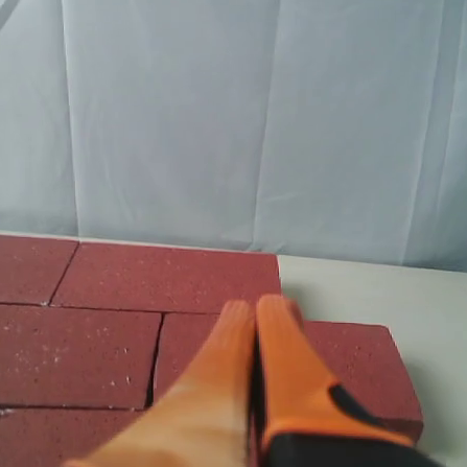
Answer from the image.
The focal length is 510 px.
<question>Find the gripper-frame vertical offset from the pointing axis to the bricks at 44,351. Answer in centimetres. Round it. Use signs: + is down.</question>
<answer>22</answer>
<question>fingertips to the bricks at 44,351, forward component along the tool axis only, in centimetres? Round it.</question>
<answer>29</answer>
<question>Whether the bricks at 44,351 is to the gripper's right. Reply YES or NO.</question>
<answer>NO.</answer>
